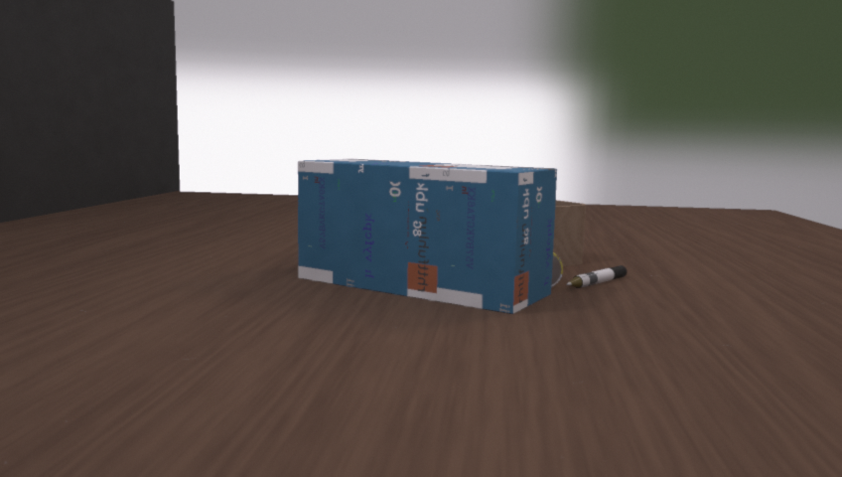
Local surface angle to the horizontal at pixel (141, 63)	90°
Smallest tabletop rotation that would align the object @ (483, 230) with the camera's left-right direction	32°
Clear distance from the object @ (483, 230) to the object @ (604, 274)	23 mm
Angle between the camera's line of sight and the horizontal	9°
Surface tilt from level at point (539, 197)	90°
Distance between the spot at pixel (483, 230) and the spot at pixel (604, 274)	161 mm
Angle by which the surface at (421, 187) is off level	90°
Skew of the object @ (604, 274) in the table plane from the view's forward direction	46°
